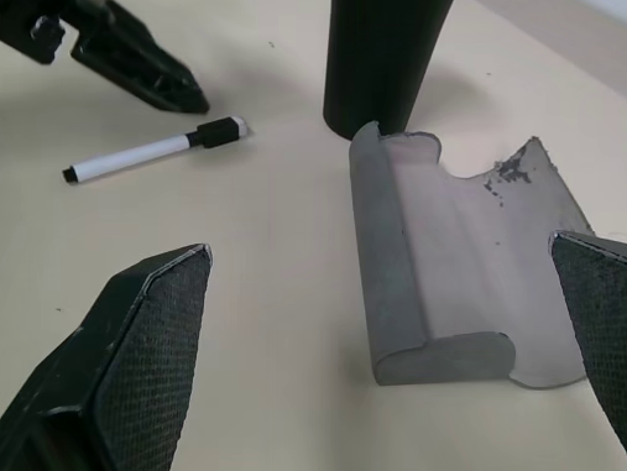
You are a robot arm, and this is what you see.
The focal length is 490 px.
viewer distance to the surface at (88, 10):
24 centimeters.
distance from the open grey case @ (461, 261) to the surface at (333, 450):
12 centimeters.
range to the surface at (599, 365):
8 centimeters.
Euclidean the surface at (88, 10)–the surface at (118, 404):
24 centimeters.
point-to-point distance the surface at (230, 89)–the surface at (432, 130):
14 centimeters.
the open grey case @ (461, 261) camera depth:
24 centimeters.
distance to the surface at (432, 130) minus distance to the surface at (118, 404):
28 centimeters.
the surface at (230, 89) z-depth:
34 centimeters.
